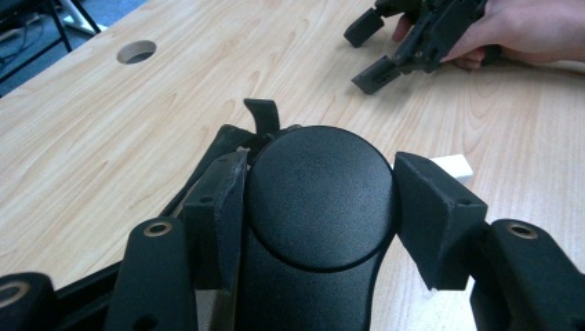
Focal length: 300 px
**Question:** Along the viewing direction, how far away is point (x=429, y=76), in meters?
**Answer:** 0.307

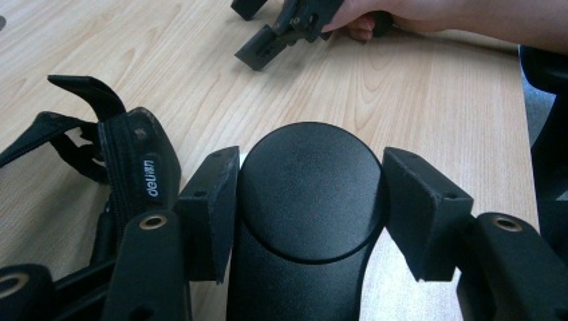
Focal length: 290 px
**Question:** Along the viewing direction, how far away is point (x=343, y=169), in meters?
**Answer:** 0.094

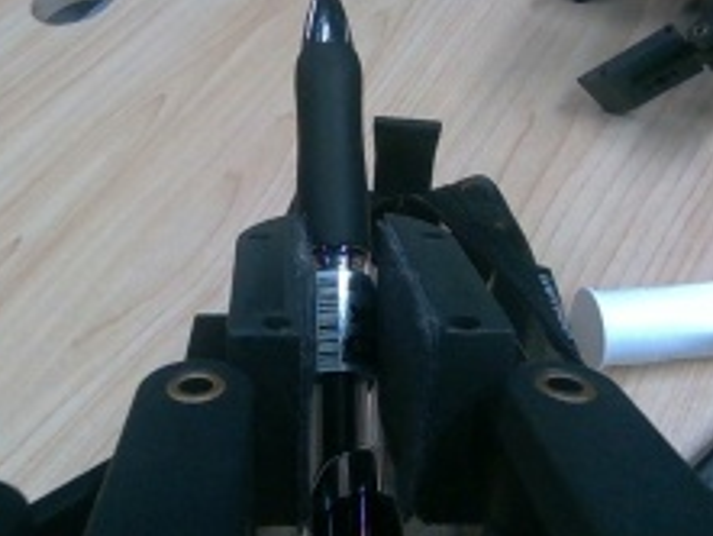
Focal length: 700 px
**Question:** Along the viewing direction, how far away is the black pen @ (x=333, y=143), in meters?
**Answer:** 0.133

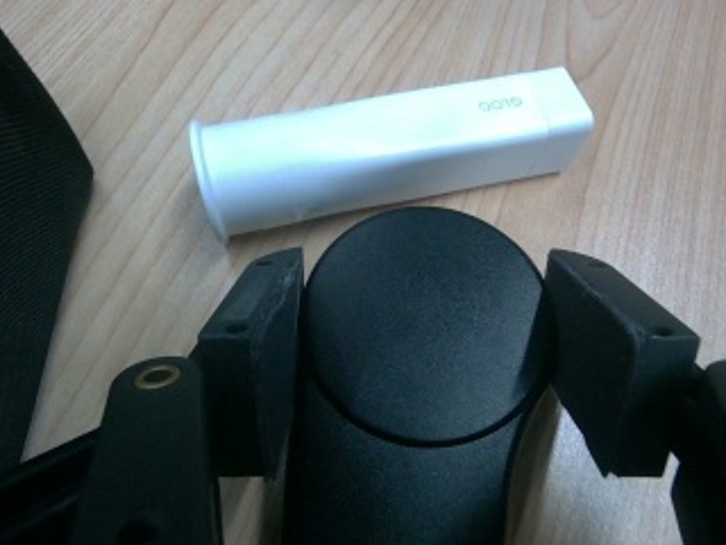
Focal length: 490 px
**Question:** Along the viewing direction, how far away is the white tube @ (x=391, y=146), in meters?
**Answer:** 0.107

